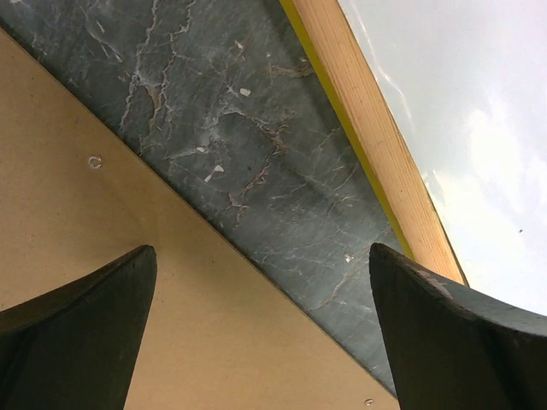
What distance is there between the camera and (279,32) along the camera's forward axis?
126 millimetres

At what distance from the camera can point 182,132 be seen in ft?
0.45

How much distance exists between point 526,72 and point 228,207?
0.420 ft

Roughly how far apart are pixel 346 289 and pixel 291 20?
0.404ft

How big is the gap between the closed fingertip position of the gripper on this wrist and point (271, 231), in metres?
0.02

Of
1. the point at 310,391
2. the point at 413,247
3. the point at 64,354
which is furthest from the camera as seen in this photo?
the point at 310,391

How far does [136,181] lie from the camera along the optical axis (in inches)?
5.59

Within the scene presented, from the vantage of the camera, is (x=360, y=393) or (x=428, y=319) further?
(x=360, y=393)

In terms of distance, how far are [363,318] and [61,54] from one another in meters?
0.18

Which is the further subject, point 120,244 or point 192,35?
point 120,244

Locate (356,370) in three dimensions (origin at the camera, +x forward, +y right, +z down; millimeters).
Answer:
(209, 47, 94)

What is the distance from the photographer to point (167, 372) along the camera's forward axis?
193 mm

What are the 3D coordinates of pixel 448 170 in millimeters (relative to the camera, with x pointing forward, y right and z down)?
(159, 74, -15)

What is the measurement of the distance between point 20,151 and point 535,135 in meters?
0.20

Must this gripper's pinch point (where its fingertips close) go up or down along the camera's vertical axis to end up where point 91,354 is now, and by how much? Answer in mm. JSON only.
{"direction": "down", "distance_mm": 18}

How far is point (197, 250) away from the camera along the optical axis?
16.0 cm

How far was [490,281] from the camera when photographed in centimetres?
19.1

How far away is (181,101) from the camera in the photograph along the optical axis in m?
0.13

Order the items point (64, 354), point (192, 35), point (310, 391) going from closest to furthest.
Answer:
point (64, 354) → point (192, 35) → point (310, 391)

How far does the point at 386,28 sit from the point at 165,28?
0.08 metres

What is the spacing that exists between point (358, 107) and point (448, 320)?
0.269ft

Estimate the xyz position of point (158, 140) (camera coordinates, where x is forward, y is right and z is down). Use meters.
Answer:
(0.138, -0.043, -0.024)

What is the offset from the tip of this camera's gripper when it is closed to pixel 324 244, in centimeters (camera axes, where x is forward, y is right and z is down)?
(2.0, 2.8, -0.1)

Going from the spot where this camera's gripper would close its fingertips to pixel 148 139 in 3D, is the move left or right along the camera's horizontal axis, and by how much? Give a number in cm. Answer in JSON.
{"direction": "left", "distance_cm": 4.2}

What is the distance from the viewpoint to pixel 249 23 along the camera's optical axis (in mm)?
124

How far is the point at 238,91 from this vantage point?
0.13 meters

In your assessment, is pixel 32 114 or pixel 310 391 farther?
pixel 310 391
